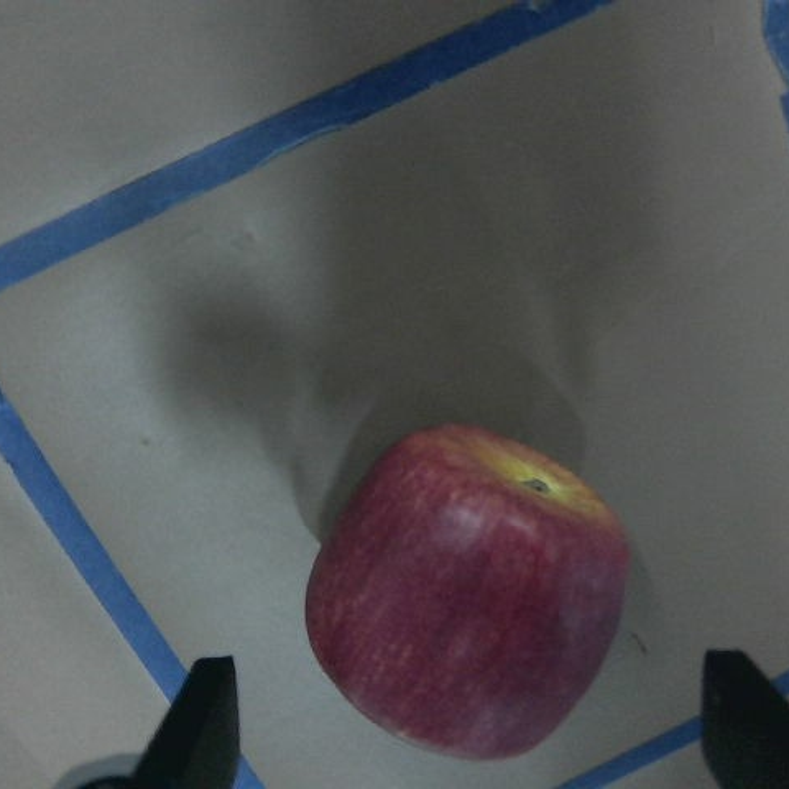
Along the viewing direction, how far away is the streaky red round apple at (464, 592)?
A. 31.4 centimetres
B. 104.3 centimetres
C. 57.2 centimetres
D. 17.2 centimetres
D.
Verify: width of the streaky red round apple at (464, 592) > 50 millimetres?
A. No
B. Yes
B.
